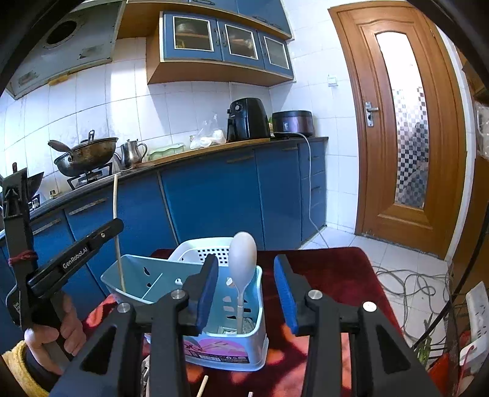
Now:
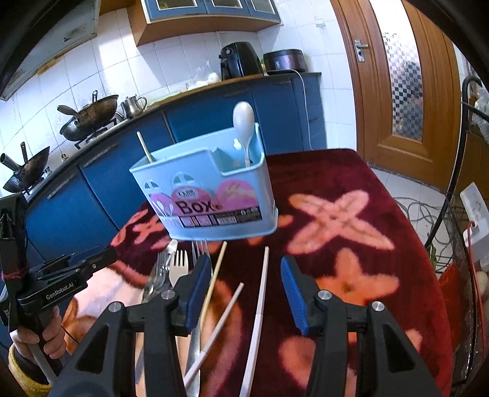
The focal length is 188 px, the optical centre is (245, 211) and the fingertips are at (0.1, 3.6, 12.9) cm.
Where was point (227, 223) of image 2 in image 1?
[209, 359]
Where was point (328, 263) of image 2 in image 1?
out of view
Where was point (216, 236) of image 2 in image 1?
[197, 362]
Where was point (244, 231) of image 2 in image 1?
[229, 366]
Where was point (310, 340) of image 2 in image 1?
out of view
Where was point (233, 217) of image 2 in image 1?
[217, 358]
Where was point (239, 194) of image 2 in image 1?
[226, 348]
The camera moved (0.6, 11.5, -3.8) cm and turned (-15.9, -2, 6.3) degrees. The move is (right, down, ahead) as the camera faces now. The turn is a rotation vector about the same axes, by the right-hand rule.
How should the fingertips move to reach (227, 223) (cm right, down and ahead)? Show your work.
Same point in image 1: (209, 359)
Lens distortion: too large to triangulate
Estimated depth ≈ 25.9 cm
Right of the camera = (x − centre x) × depth ÷ focal length = (227 − 245) × 25.9 ÷ 188 = -2.5 cm
Down from the camera = (y − centre y) × depth ÷ focal length = (223 − 211) × 25.9 ÷ 188 = 1.7 cm
From the fingertips = (right, down, depth) − fingertips = (-2.5, 1.7, 25.9) − (0.1, 3.6, 12.9) = (-2.6, -1.9, 13.0) cm
Between the fingers? no
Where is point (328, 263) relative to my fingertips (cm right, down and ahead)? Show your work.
Same point in image 1: out of view, so can't triangulate
Estimated depth ≈ 19.0 cm
Right of the camera ≈ 9.3 cm
Down from the camera ≈ 5.8 cm
From the fingertips = (right, down, depth) − fingertips = (9.3, 5.8, 19.0) − (0.1, 3.6, 12.9) = (9.2, 2.2, 6.1) cm
Between the fingers? no
